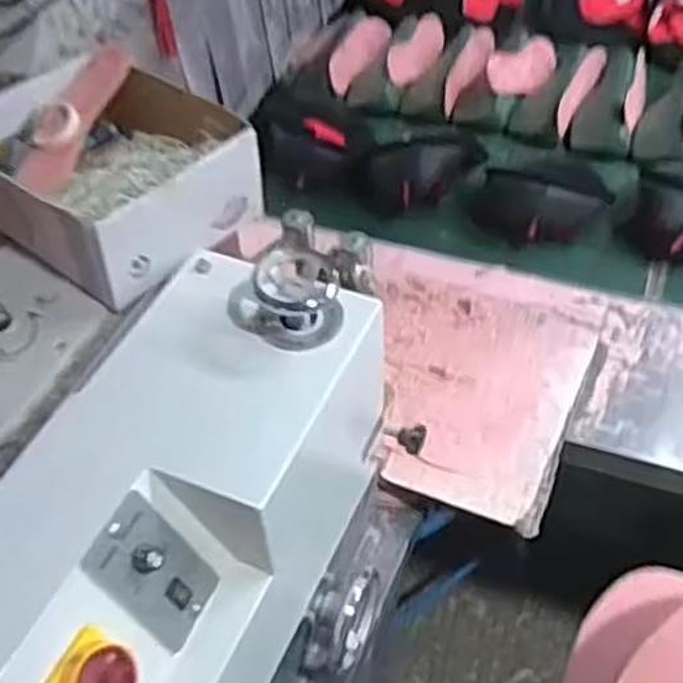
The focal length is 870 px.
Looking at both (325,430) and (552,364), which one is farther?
(552,364)

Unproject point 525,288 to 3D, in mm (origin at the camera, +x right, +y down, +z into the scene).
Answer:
(230, -65, 1090)

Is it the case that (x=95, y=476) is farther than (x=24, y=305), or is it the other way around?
(x=24, y=305)

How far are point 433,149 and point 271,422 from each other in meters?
0.630

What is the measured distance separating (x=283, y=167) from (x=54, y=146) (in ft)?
1.880

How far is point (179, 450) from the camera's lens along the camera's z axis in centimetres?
64.1

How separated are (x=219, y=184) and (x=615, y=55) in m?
0.932

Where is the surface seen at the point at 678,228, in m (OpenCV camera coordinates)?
(0.428, -0.143, 1.117)

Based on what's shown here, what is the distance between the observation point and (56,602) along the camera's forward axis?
1.747ft

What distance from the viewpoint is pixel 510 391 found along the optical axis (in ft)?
3.188

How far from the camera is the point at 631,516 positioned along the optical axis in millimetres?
1514

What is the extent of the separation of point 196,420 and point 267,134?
744mm

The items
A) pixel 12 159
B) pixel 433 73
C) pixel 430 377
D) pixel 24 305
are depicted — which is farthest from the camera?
pixel 433 73

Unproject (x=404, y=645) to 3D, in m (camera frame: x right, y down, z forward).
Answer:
(0.107, 0.518, 1.478)

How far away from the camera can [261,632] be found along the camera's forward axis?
64.1 cm

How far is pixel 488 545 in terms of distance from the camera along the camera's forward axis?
1556 mm

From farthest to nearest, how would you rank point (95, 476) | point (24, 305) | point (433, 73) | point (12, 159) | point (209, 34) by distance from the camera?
point (433, 73) → point (209, 34) → point (12, 159) → point (24, 305) → point (95, 476)

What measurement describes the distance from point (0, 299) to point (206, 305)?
0.568ft

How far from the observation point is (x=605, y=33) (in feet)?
4.632

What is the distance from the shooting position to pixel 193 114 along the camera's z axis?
2.624ft

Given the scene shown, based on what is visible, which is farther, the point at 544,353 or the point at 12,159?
the point at 544,353

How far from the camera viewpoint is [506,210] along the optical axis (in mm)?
1165

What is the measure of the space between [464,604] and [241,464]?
39.50 inches
